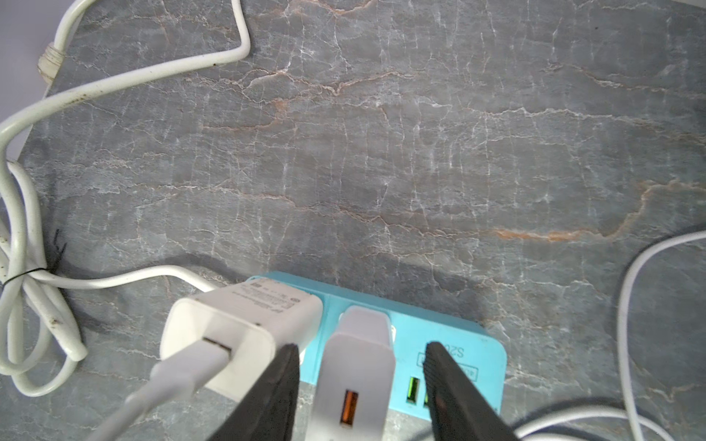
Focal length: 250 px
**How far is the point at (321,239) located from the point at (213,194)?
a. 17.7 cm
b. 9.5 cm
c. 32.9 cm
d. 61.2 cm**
b

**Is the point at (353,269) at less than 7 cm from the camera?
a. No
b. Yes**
a

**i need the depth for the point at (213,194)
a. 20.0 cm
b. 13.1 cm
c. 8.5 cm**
a

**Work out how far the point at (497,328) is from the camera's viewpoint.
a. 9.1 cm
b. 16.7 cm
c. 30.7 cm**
b

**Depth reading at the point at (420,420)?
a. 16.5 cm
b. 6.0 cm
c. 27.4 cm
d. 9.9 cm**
a

